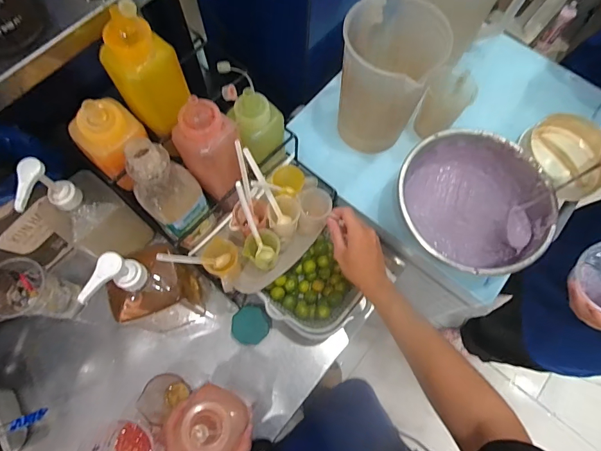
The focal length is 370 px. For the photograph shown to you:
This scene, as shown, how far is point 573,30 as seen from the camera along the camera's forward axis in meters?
1.72

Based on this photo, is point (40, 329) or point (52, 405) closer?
point (52, 405)

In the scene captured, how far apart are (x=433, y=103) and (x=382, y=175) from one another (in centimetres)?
17.8

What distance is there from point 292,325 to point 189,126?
354mm

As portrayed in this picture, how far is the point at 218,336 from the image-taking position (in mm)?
696

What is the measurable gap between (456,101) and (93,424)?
0.91 m

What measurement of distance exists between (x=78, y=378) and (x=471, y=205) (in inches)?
31.63

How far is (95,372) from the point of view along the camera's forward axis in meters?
0.69

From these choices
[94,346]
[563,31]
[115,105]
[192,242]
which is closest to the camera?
[115,105]

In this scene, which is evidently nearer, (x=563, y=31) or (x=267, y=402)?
(x=267, y=402)

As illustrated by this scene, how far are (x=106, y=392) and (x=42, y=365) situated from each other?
4.79 inches

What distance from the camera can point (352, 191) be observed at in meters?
0.74

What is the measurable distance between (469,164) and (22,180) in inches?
28.88

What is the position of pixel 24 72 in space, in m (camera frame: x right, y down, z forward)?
(-0.322, -0.178, 0.438)

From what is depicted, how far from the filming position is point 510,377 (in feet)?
4.51

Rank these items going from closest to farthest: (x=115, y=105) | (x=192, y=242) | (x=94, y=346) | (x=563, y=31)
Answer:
(x=115, y=105) → (x=192, y=242) → (x=94, y=346) → (x=563, y=31)

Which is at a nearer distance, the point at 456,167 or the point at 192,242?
the point at 192,242

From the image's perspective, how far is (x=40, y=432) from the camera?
0.65 m

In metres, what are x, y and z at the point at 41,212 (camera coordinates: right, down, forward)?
(-0.432, -0.021, 0.625)

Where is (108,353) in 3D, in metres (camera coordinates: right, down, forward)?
(-0.356, 0.236, 0.694)

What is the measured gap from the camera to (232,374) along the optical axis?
67.3 centimetres

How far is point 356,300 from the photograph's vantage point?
0.64 metres

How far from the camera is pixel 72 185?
1.861 feet
